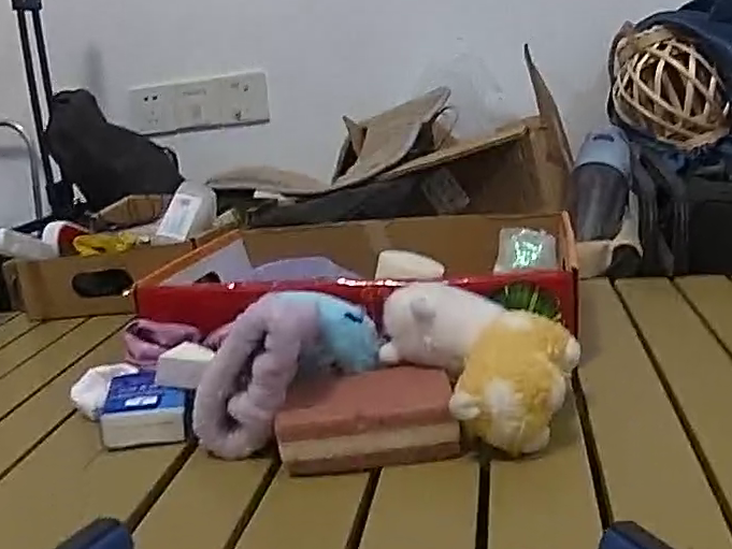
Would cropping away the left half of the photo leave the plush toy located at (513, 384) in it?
yes
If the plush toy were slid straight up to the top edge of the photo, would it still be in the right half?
yes
